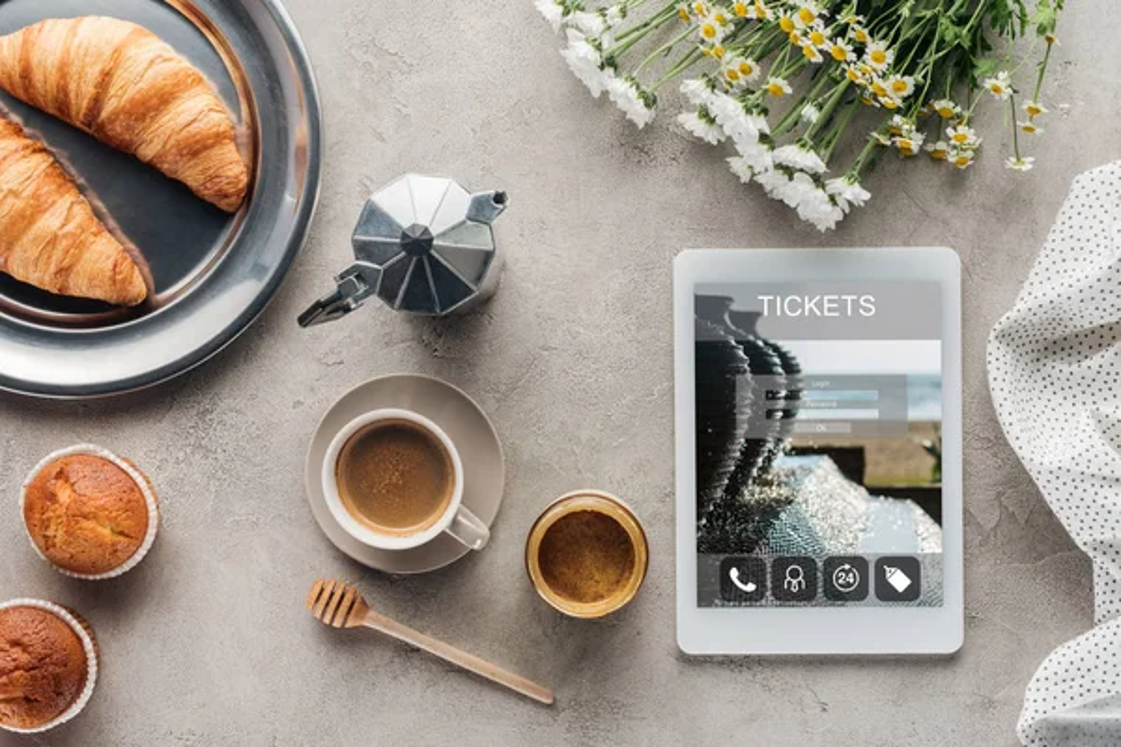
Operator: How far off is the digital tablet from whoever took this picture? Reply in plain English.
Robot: Roughly 33.1 inches.
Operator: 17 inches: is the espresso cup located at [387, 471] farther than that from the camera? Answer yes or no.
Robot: yes
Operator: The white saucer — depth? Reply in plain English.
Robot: Maybe 32.9 inches.
